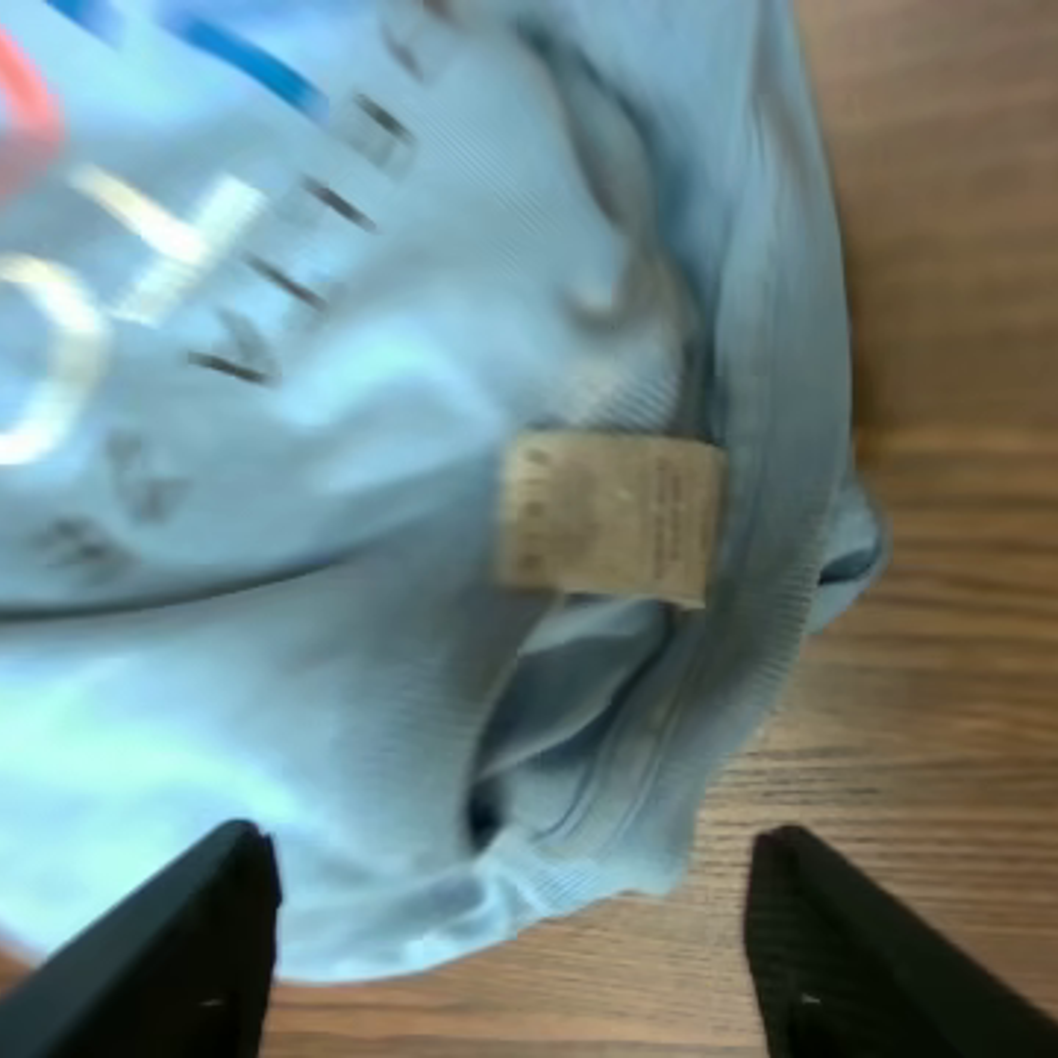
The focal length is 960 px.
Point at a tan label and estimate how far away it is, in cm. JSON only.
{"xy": [606, 521], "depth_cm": 15.6}
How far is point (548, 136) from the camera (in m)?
0.147
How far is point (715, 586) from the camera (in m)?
0.163
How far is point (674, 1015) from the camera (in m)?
0.250
